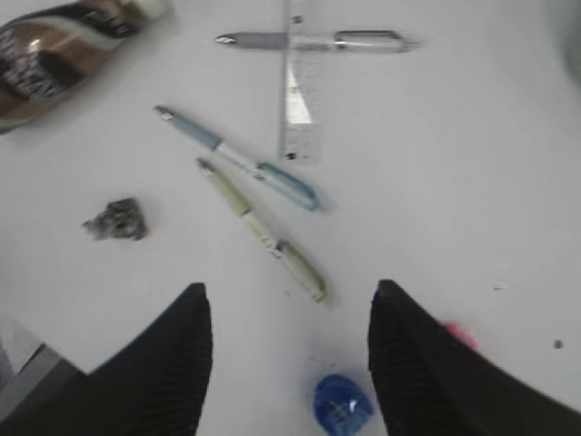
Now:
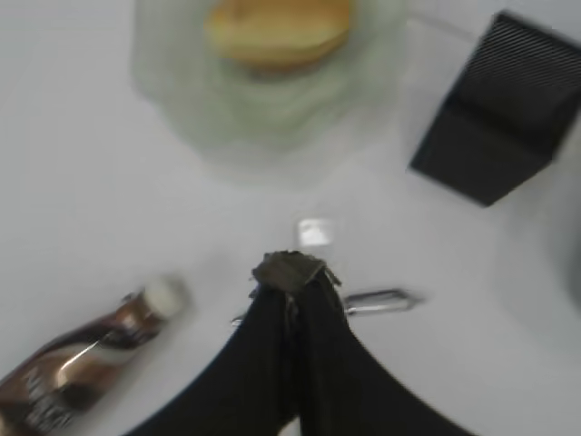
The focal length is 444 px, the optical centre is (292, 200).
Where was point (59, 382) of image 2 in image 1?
[37, 47]
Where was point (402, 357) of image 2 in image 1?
[382, 98]
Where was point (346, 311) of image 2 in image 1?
[335, 43]
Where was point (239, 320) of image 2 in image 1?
[225, 38]
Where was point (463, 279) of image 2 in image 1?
[461, 30]
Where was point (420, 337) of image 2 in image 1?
[404, 82]
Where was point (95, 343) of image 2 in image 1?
[75, 21]
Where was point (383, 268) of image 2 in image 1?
[383, 8]
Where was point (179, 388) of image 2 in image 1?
[159, 98]
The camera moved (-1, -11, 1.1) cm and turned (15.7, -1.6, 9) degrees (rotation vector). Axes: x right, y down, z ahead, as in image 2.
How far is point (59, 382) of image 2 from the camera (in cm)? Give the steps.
Match in image 1: (37, 47)
Lens distortion: small
With the camera's turn undone = (37, 47) rotated by (-15.7, 1.6, -9) degrees = (53, 213)
Disparity in y = 213 - 382 = -169 px
Pixels from centre = 213 - 200 = 13 px
Depth = (focal length * move down - pixels from centre * move ahead) / disparity = (444 * (-11) - 13 * 1.1) / (-169) = (-4884 - 14.3) / (-169) = -4898.3 / (-169) = 29.0 cm
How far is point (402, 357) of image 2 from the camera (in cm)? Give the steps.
Match in image 1: (382, 98)
Lens distortion: small
With the camera's turn undone = (382, 98) rotated by (-15.7, 1.6, -9) degrees = (385, 207)
Disparity in y = 207 - 357 = -150 px
Pixels from centre = 207 - 200 = 7 px
Depth = (focal length * move down - pixels from centre * move ahead) / disparity = (444 * (-11) - 7 * 1.1) / (-150) = (-4884 - 7.7) / (-150) = -4891.7 / (-150) = 32.6 cm
